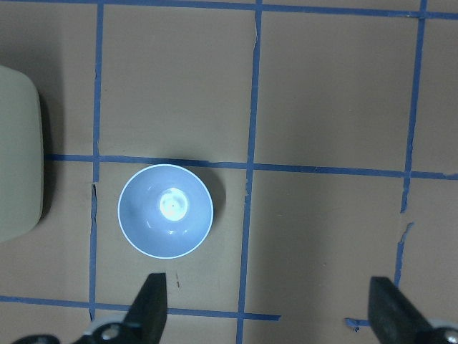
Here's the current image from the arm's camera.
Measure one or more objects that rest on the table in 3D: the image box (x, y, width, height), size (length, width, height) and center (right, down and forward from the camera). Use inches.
light blue bowl: [118, 164, 95, 95]; [5.3, 5.2, 1.7]; [-3.6, 2.3, 19.8] in

